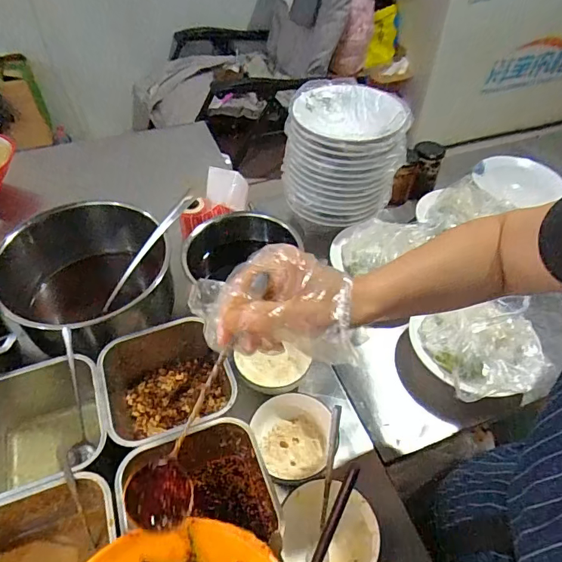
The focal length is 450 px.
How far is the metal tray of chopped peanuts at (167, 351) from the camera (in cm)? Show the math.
Opposite edges: (104, 410), (230, 365)
Actual size ~ 18.2 cm
Size in pixels = sqrt((230 - 104)**2 + (410 - 365)**2) = 134 px
Distance from the camera = focal length * actual size / size in pixels = 450 * 18.2 / 134 = 61.1 cm
